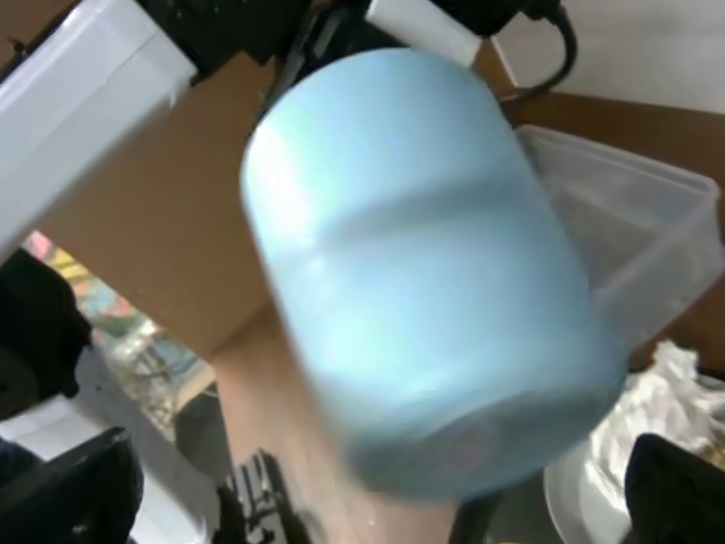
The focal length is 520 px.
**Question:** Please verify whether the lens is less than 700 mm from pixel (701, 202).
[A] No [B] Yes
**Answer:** B

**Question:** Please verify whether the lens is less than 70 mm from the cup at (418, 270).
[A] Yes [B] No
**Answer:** B

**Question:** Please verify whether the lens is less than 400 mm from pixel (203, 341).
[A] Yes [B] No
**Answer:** B

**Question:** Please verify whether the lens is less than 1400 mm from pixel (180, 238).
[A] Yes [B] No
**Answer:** A

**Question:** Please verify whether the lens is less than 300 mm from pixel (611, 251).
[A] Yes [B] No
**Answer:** B

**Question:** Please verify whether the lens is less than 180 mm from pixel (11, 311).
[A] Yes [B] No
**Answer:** B

